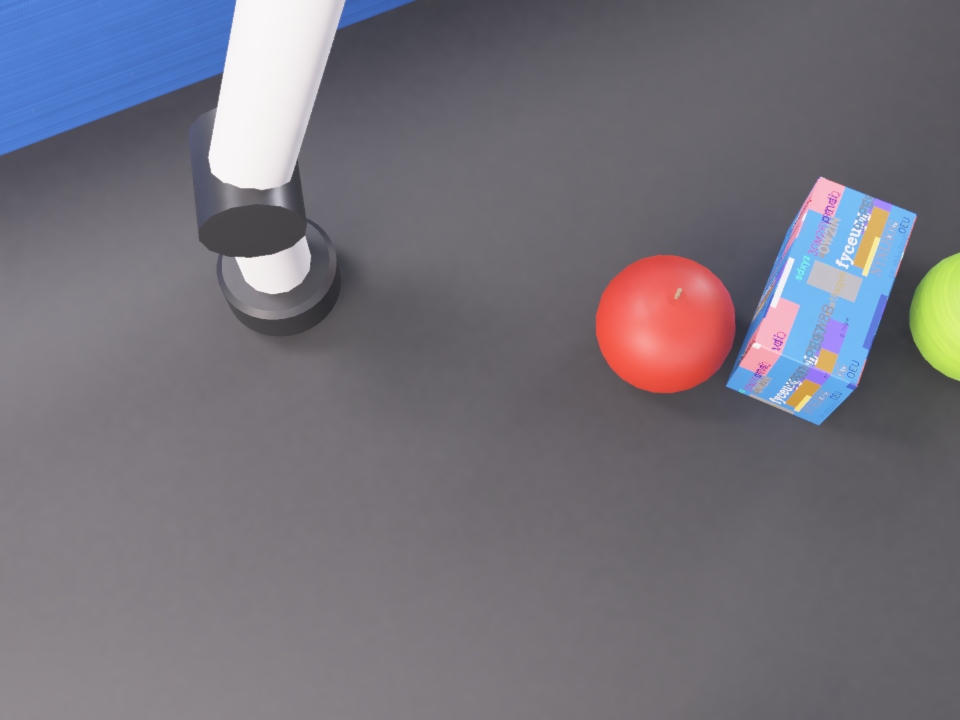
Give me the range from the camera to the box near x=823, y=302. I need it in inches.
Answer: 24.8 in
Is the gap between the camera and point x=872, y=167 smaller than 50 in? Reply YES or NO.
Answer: YES
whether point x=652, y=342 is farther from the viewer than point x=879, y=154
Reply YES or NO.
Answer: NO
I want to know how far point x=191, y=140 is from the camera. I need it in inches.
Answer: 22.9 in
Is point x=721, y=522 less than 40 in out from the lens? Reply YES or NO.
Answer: YES
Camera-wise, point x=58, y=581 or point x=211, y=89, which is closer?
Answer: point x=58, y=581
